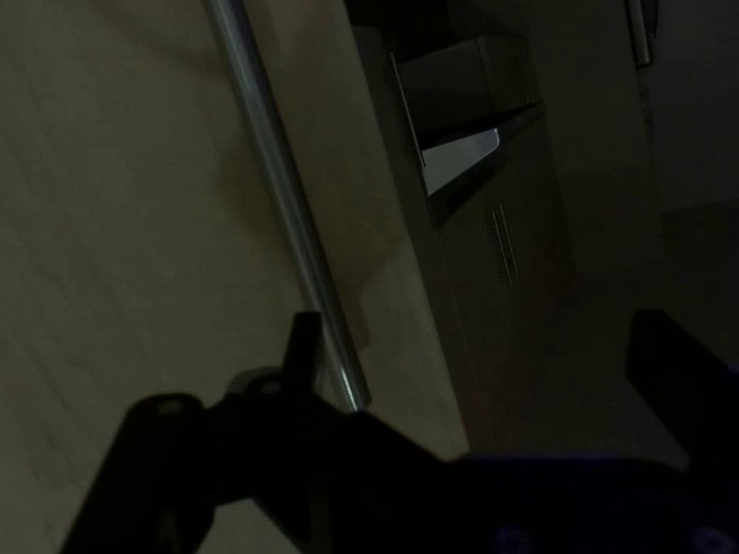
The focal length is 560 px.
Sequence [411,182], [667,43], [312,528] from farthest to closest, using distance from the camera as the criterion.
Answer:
[667,43]
[411,182]
[312,528]

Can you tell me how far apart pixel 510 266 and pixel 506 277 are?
0.195 ft

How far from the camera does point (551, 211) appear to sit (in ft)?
7.287

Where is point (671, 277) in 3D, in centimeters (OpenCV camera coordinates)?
(124.1, 0.2, 231.0)

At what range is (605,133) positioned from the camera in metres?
2.347

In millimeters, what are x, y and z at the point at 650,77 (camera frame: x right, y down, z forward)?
(1402, -999, 2814)

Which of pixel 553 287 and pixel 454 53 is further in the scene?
pixel 553 287

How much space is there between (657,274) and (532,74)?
0.986 metres

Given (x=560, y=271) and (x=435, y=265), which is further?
(x=560, y=271)

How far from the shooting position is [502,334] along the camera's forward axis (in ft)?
4.485

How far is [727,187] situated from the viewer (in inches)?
113.84

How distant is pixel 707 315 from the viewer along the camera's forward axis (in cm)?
197.8

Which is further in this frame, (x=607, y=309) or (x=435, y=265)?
(x=607, y=309)

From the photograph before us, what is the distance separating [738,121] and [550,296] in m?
1.672

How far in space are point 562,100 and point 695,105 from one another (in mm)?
940

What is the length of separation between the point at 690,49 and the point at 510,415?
2.328 meters

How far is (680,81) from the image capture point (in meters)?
2.782

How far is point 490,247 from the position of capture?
137.7 cm

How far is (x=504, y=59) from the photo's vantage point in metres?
1.856

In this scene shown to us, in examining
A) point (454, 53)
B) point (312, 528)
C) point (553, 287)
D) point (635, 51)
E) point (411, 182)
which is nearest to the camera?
point (312, 528)

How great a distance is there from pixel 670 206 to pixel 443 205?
238.1 centimetres

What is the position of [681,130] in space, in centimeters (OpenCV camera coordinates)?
(158.5, -74.5, 285.7)

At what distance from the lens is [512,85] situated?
1.911 meters
